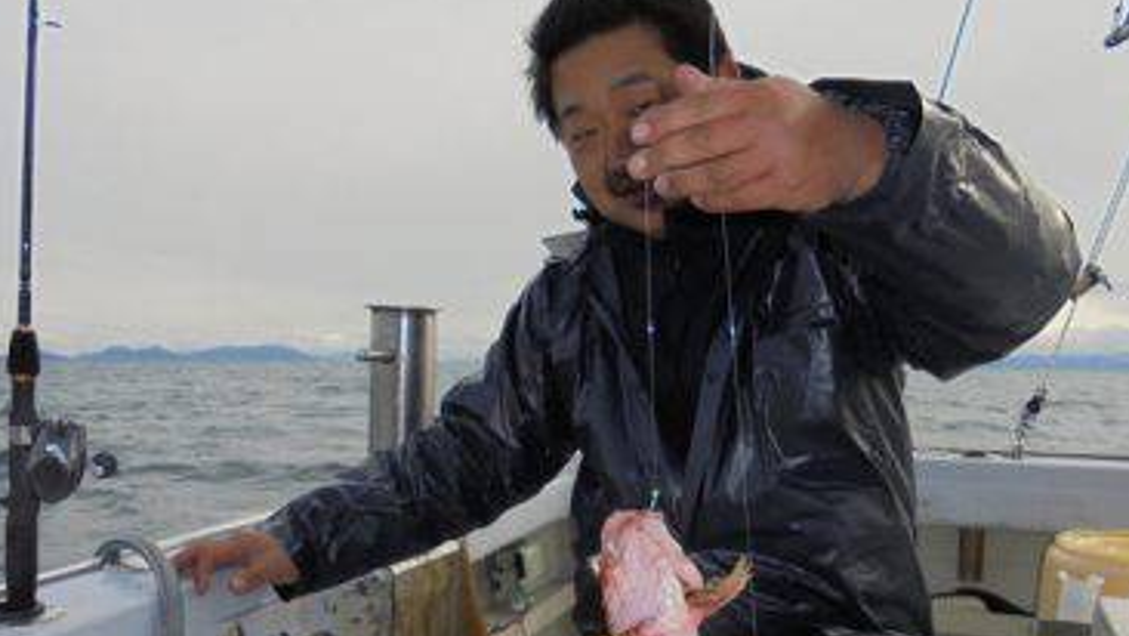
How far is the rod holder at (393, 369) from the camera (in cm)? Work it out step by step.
Opposite edges: (395, 304), (395, 447)
Real span ≈ 34.1 cm
Span in the image = 447 − 304 = 143 px
Focal length ≈ 1020 px
Depth = focal length × real span / span in the image = 1020 × 34.1 / 143 = 243.2 cm
